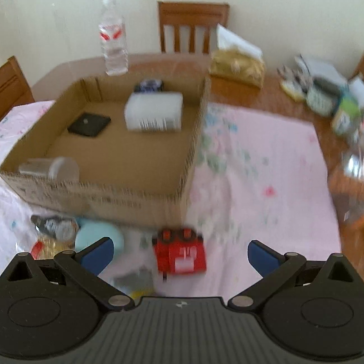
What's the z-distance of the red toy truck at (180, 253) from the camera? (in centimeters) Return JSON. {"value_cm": 19.2}
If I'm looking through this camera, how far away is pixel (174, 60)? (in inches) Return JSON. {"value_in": 20.6}
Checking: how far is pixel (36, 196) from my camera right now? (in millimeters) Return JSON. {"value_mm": 216}
